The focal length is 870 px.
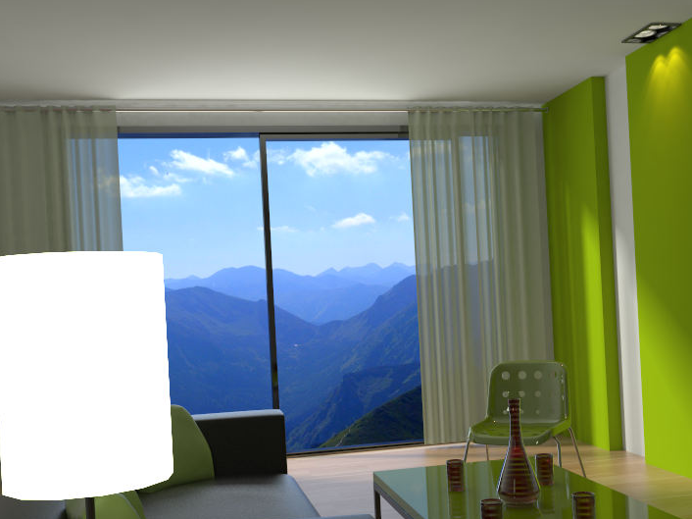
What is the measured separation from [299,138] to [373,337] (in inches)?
255

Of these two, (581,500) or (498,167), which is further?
(498,167)

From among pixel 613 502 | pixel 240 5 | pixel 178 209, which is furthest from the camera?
pixel 178 209

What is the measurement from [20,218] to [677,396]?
4.49 metres

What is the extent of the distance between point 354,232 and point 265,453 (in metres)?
8.82

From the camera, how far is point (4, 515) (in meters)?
2.30

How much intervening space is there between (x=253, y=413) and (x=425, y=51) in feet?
8.15

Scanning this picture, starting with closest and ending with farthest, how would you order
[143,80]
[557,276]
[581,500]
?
[581,500] < [143,80] < [557,276]

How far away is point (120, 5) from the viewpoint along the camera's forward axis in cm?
437

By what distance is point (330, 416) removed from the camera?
41.7ft

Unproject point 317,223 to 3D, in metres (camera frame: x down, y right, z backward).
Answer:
(-0.53, -0.42, -12.84)

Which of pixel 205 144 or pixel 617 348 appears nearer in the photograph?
pixel 617 348

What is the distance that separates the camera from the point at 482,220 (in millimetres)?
6695

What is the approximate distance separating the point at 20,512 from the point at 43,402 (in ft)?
3.50

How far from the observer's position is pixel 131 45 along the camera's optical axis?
502 cm

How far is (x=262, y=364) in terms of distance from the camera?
41.5 ft

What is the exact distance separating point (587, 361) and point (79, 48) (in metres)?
3.98

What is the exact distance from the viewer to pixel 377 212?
12.8m

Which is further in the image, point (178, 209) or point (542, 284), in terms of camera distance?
point (178, 209)

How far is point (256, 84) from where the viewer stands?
5985mm

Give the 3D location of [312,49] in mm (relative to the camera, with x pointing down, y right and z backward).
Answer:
(-1233, -195, -5212)

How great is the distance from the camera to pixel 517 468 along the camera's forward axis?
3.15 meters

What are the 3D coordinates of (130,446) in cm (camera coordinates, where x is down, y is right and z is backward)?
(31, -36, -145)
